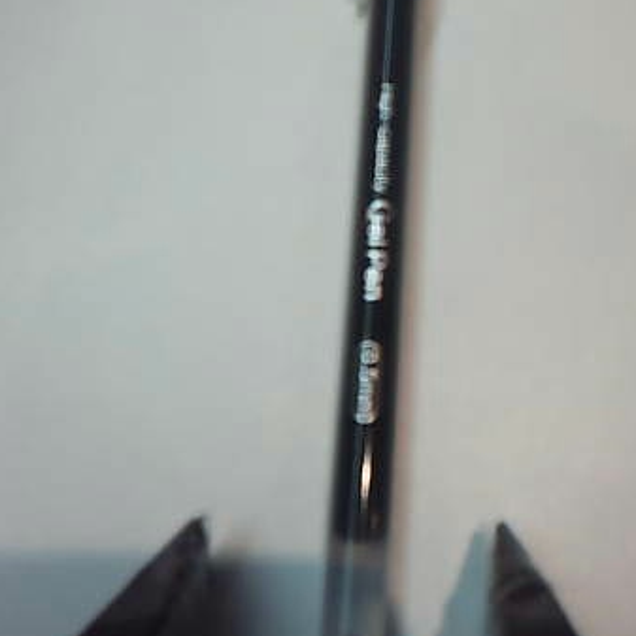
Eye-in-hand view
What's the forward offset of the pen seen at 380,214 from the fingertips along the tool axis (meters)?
0.043 m in the pointing direction.
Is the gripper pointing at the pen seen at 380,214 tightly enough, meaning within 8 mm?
Nope
